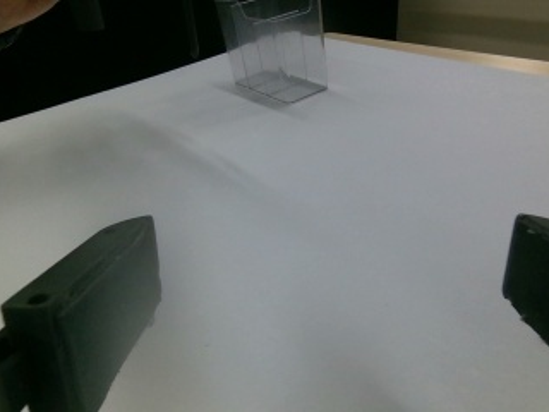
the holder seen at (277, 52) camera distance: 37 centimeters
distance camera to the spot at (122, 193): 32 centimeters
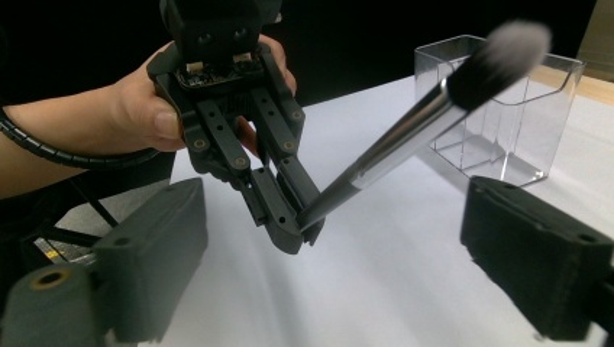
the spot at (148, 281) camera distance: 7 centimeters
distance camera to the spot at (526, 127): 23 centimeters
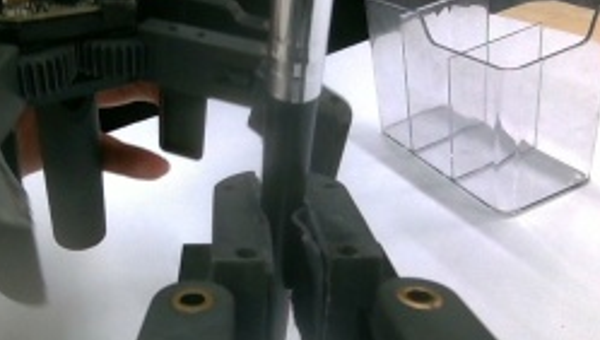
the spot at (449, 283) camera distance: 26 centimeters
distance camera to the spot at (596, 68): 26 centimeters
